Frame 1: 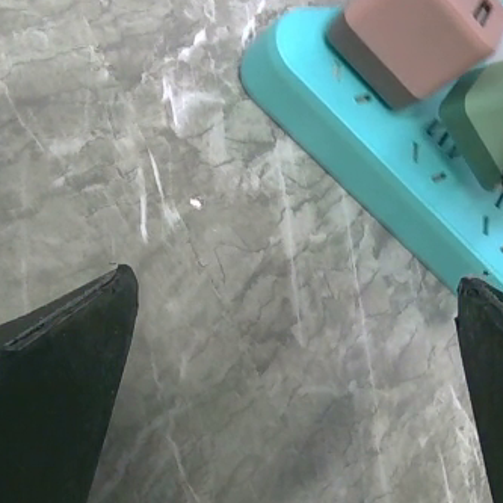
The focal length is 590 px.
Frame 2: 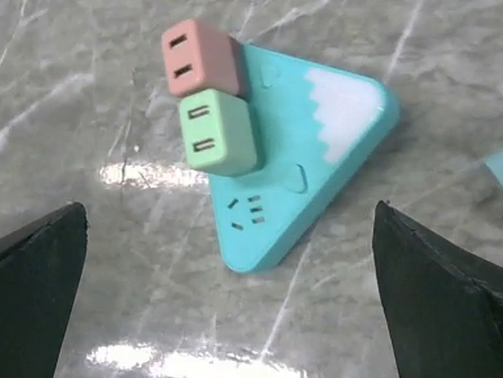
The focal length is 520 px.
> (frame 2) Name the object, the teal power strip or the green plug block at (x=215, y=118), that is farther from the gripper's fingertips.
teal power strip
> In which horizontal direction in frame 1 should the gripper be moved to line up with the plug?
right
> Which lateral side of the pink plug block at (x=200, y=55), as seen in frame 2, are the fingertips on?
right
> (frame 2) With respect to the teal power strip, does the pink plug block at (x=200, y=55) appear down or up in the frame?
up
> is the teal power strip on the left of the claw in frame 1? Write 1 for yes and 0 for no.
0
